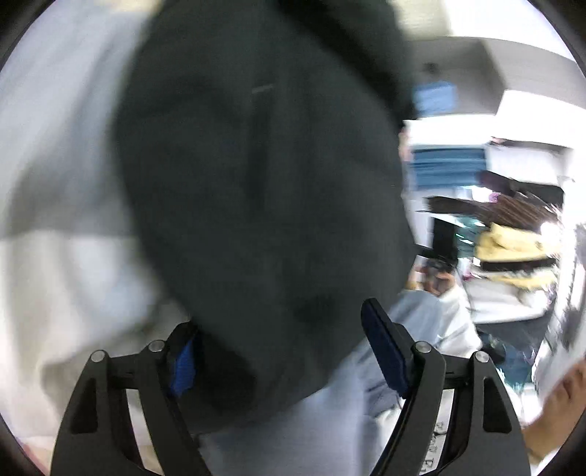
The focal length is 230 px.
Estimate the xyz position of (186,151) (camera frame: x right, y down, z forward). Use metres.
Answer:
(-0.048, -0.041, 0.089)

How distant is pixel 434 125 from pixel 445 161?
592mm

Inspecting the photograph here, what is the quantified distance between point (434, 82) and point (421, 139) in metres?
0.833

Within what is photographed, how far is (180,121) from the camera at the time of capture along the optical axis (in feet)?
0.282

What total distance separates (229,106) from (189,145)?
3.3cm

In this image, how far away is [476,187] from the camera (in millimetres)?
1574

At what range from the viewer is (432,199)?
1.318 m

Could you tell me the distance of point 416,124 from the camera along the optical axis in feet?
4.330

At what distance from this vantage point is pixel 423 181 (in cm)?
189.8

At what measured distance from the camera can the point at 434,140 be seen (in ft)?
5.044

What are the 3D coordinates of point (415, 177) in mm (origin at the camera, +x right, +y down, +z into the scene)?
(1247, -636, 1933)

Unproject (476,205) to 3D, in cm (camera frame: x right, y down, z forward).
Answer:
(112.8, -21.5, 100.7)

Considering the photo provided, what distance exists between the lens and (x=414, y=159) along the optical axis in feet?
6.202

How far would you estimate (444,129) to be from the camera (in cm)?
129.6

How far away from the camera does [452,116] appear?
107.8 centimetres
